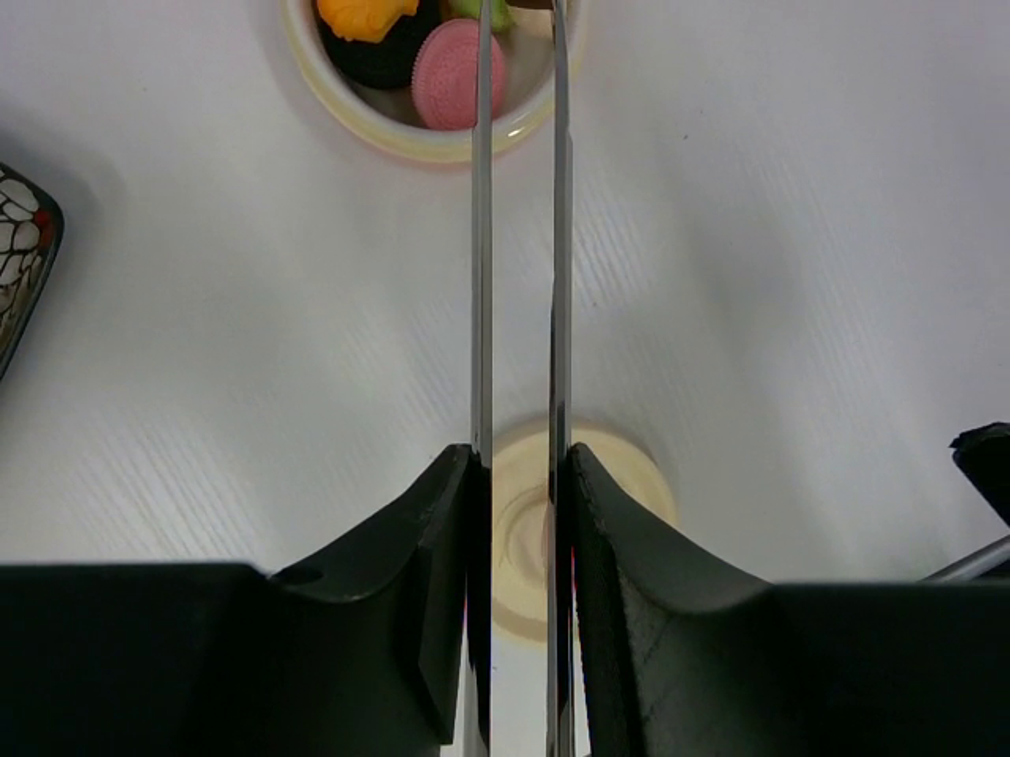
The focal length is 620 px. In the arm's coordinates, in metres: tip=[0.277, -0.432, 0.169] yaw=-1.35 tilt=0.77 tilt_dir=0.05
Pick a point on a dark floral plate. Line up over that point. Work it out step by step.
Dark floral plate: pixel (29, 213)
Spot straight below the gripper: (468, 383)
Gap right in the image ~ -0.173 m
Gap up in the image ~ 0.074 m
Image right, in the arm's axes = (cos(yaw), sin(yaw)) = (cos(-1.35), sin(-1.35)) = (0.219, -0.976)
Image up, in the arm's axes = (-sin(yaw), cos(yaw)) = (0.976, 0.219)
Move = gap right * image right + gap up * image up = -0.173 * (0.219, -0.976) + 0.074 * (0.976, 0.219) = (0.034, 0.185) m
Goal = tip + move = (0.277, -0.432) + (0.034, 0.185) = (0.311, -0.247) m
Distance to move = sqrt(0.034**2 + 0.185**2) = 0.188 m
Lined up before the move (within 0.02 m)? 0.188 >= 0.02, so no
